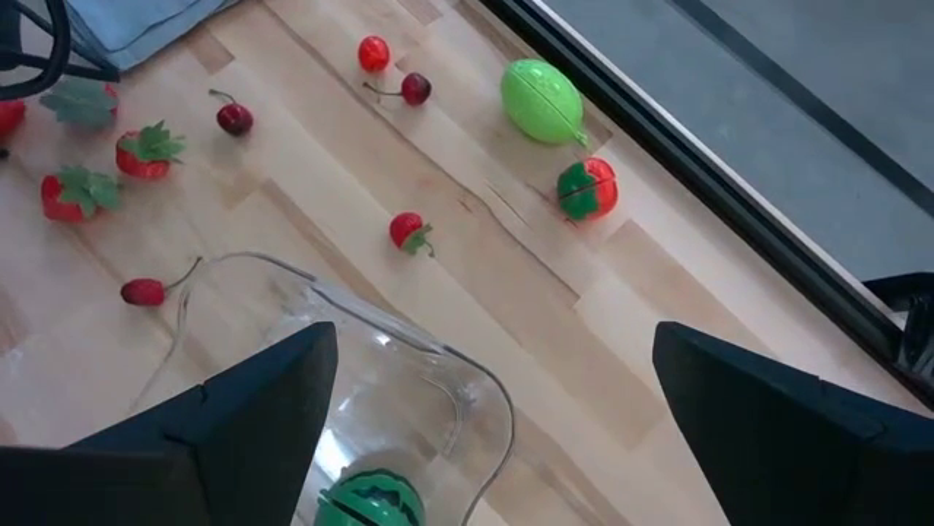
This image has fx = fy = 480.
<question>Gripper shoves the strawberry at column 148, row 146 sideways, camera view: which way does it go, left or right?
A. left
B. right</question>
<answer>A</answer>
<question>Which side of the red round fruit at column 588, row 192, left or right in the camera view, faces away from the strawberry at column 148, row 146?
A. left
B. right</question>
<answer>B</answer>
